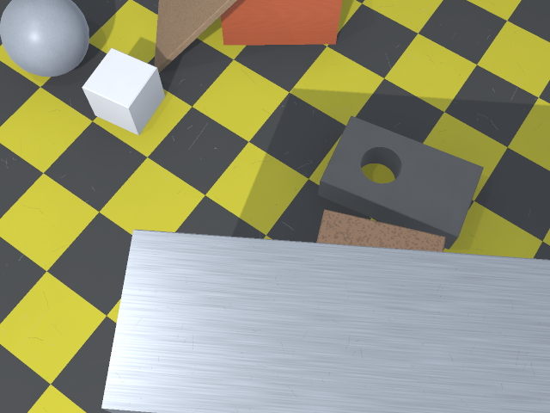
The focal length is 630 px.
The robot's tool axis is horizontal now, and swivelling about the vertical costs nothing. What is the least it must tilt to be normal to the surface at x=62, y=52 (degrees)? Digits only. 15
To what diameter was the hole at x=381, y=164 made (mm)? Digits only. 26
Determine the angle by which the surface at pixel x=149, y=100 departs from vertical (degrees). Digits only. 0
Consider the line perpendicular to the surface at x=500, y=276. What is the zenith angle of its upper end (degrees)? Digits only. 0
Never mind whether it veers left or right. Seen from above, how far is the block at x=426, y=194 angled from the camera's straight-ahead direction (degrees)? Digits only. 66
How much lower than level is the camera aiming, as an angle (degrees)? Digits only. 66
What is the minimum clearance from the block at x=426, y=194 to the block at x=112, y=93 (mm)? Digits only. 126
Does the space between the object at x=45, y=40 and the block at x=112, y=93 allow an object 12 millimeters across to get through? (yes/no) Yes.
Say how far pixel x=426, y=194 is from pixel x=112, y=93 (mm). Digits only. 207
